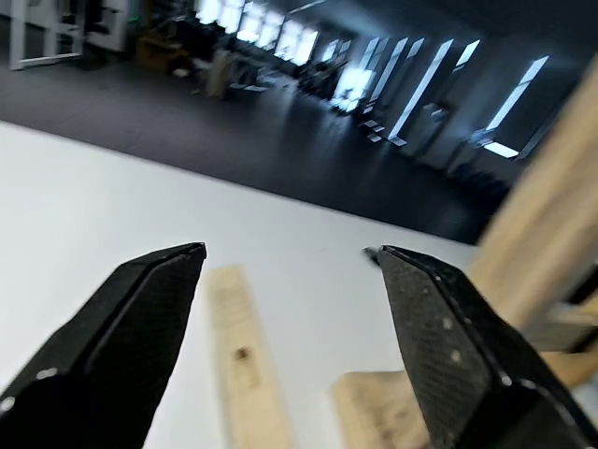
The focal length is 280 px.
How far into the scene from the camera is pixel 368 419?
20.5cm

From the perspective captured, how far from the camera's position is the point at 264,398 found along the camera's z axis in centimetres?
19.8

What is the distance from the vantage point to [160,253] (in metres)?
0.08

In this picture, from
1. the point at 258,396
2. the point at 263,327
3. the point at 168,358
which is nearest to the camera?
the point at 168,358

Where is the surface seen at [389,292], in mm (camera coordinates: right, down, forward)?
(30, 17, 95)

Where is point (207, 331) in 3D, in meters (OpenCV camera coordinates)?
(-0.079, 0.077, 0.240)

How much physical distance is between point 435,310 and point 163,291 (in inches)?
2.60

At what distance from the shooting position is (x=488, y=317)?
2.22 inches

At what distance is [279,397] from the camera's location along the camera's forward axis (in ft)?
0.66

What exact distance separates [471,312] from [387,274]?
38 millimetres

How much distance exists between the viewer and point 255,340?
0.753 feet

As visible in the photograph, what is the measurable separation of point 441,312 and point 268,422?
170 mm

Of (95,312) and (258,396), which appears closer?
(95,312)

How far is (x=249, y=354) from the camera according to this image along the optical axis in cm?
21.8

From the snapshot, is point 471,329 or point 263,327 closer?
point 471,329

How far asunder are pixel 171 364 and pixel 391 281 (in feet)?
0.23

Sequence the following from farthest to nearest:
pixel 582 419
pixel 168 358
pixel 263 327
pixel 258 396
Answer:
pixel 263 327, pixel 258 396, pixel 168 358, pixel 582 419

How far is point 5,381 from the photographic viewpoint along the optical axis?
160mm

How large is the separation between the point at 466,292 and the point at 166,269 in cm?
7.2

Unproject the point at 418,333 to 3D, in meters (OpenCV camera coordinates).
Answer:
(0.030, 0.024, 0.072)

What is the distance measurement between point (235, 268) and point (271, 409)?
0.430ft

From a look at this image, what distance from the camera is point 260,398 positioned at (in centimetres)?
19.7

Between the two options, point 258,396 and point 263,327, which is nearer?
point 258,396
